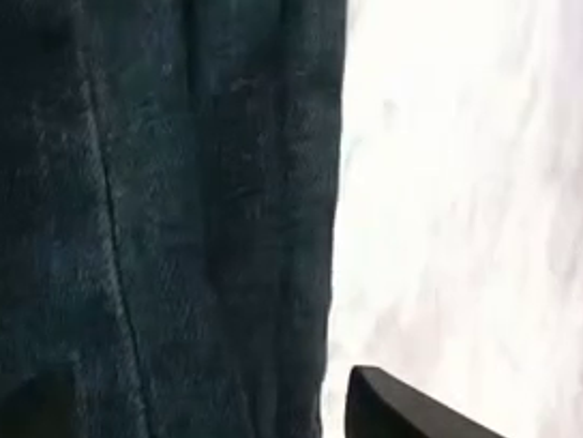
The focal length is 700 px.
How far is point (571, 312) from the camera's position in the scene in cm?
18.3

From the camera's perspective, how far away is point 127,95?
0.125m

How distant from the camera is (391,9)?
16.3 cm

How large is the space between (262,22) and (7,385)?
0.082 m

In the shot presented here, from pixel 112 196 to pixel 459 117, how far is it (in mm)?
85

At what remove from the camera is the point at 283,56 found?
0.137 m

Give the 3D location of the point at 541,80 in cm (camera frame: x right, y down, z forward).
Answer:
(5.5, -3.1, 17.7)

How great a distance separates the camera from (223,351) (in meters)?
0.131

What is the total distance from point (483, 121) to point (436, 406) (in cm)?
9.5

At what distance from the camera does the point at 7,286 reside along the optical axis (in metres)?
0.116

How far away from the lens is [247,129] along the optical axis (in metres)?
0.134

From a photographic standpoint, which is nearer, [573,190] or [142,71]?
[142,71]

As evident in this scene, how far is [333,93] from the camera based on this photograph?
0.470 feet

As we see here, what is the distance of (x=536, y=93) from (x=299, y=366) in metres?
0.087

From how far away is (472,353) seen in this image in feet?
0.571

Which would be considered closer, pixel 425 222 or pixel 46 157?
pixel 46 157

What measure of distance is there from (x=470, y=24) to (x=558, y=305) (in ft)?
0.227

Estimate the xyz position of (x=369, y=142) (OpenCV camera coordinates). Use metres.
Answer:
(0.016, -0.017, 0.163)

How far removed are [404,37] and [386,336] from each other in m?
0.066

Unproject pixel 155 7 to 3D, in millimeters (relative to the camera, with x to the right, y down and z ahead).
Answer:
(-25, -39, 128)
